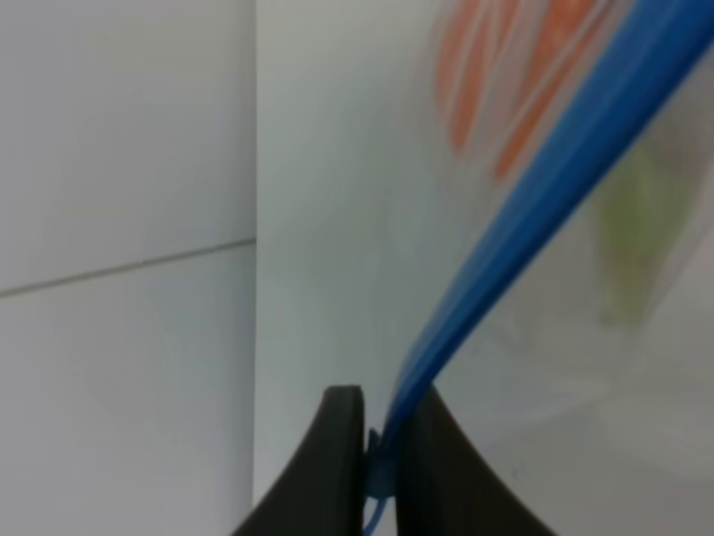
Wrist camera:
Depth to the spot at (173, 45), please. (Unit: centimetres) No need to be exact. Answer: Approx. 43 centimetres
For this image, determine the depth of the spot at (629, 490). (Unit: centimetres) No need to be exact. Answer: Approx. 24 centimetres
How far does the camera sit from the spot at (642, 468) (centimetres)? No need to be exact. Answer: Approx. 23 centimetres
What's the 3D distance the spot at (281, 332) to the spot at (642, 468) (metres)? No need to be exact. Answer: Approx. 0.27 metres
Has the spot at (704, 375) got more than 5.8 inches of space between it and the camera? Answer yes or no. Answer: Yes
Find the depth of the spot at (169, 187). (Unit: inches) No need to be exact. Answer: Approx. 19 inches
